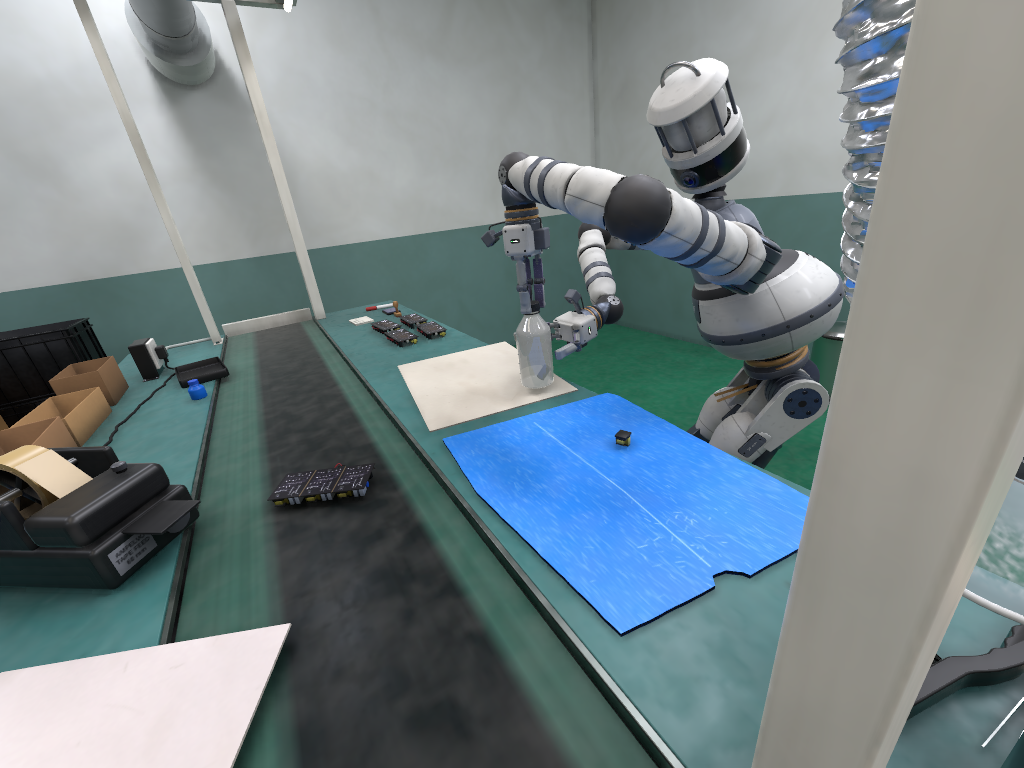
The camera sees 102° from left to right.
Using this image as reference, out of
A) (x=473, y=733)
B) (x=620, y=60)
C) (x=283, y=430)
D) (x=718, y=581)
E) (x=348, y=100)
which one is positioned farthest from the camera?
(x=620, y=60)

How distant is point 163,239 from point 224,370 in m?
1.650

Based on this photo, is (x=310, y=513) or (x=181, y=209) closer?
(x=310, y=513)

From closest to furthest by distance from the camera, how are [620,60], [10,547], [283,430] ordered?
[10,547]
[283,430]
[620,60]

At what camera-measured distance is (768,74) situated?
228.3 cm

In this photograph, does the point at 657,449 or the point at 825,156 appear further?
the point at 825,156

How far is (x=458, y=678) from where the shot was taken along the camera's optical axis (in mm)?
381

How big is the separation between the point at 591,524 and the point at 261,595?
40.2 centimetres

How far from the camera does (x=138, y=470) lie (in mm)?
561

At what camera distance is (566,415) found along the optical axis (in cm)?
78.2

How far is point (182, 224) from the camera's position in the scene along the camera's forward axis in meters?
2.290

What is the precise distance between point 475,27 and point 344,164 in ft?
4.196

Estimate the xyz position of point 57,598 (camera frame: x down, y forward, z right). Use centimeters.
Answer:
(26.0, 50.7, -55.1)

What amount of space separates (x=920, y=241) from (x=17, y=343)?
2.755 metres

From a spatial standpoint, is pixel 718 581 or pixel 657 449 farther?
pixel 657 449

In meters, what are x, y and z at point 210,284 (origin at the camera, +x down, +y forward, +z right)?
(-0.578, 2.427, -1.750)

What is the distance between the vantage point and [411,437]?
77.9cm

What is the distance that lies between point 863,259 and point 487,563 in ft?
1.548

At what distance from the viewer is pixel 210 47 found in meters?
1.935

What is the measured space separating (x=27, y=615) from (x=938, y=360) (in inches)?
32.52

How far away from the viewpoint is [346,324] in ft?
5.589

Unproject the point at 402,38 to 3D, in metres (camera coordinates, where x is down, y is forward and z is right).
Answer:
(-2.119, 2.565, -0.672)

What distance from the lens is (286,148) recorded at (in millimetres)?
2428
